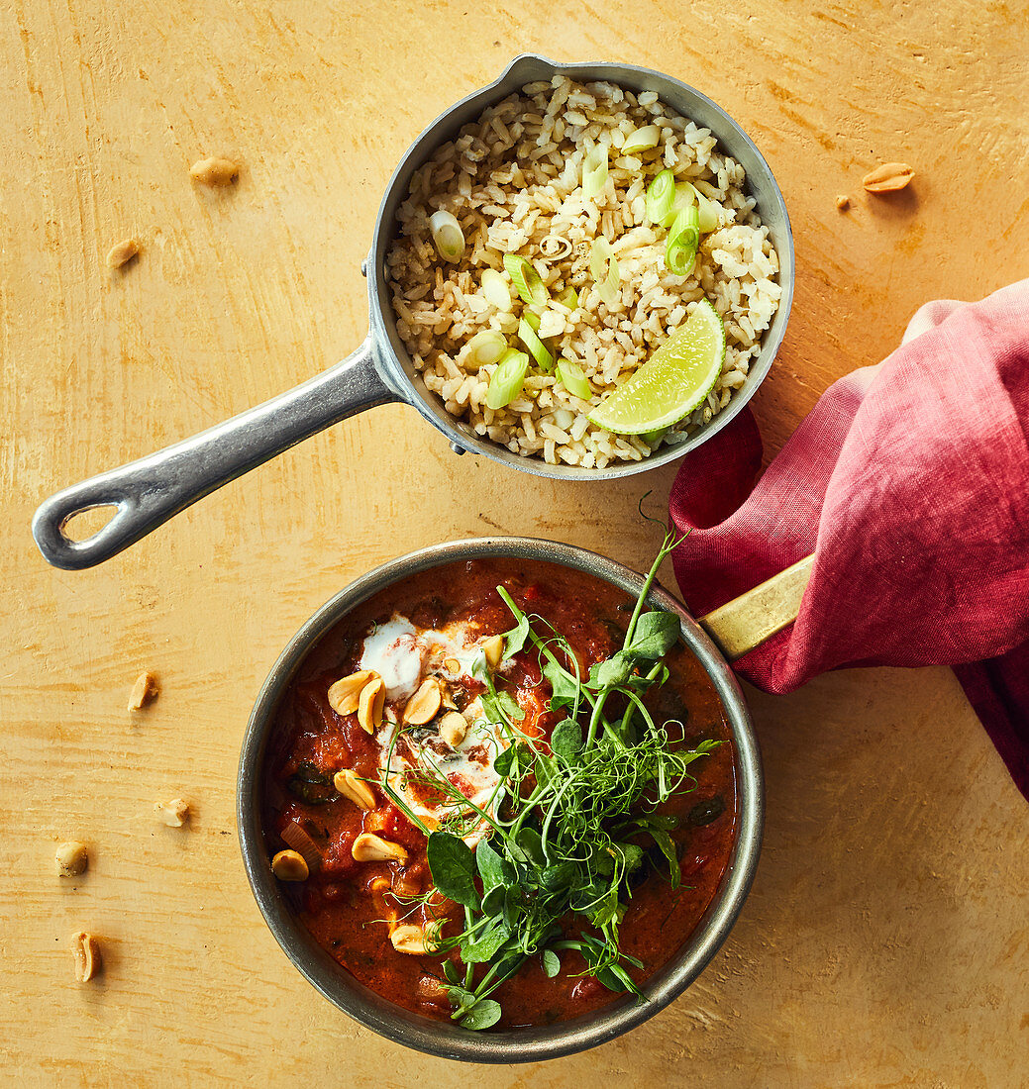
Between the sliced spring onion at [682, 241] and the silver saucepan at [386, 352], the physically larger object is the silver saucepan.
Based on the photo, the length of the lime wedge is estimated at 55 mm.
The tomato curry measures 165 mm across.
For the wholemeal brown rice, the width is 135 mm.
